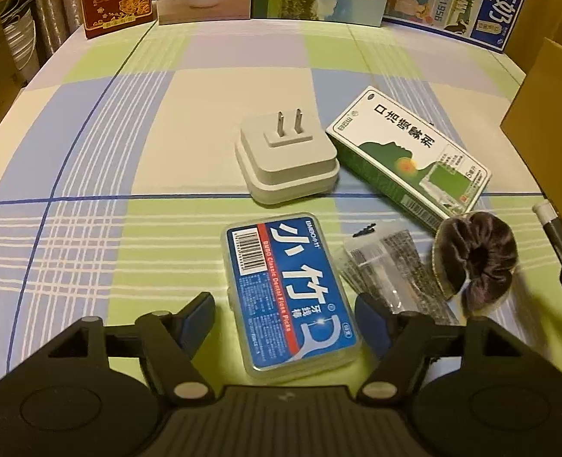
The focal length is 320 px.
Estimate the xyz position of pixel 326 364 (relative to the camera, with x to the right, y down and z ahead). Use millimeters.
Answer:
(21, 63, 140)

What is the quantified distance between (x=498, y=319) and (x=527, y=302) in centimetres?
3.7

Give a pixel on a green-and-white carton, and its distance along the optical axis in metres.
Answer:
(406, 158), 0.199 metres

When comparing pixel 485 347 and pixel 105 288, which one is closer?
pixel 485 347

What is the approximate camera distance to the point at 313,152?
0.202 metres

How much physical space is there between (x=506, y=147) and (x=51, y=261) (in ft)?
1.385

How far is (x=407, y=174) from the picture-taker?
196mm

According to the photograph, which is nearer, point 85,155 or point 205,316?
point 205,316

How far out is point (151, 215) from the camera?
0.200 metres

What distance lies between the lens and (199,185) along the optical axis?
0.712 ft

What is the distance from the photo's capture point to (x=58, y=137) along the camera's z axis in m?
0.234

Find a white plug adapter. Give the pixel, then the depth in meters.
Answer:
[286,158], 0.198 meters

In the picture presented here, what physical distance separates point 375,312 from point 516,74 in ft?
1.845

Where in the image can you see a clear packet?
[385,266]

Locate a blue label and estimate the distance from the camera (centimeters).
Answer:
(290, 288), 14.3 centimeters

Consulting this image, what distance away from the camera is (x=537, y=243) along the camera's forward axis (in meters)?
0.212

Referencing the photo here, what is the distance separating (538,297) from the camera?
184 mm

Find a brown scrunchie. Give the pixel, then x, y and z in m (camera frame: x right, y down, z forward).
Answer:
(480,257), at (0.118, 0.018, 0.165)

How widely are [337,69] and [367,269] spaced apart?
0.246 m

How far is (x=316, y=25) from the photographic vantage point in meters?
0.385

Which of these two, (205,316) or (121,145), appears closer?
(205,316)

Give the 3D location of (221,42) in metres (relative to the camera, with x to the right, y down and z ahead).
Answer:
(-0.073, -0.223, 0.336)
